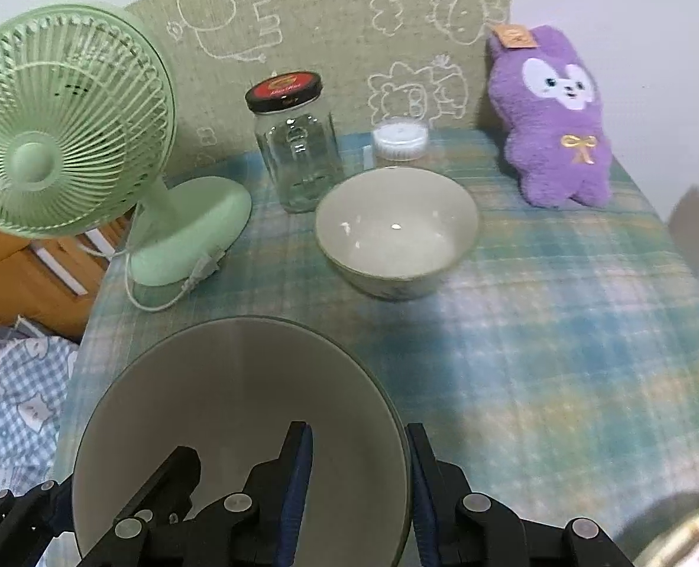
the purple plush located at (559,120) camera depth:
12 in
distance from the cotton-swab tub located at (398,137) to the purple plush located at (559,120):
7 in
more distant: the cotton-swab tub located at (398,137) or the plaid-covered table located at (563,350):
The cotton-swab tub
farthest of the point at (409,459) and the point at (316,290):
The point at (316,290)
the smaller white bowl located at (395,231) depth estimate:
12 in
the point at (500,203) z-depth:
14 in
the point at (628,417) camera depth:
8 in
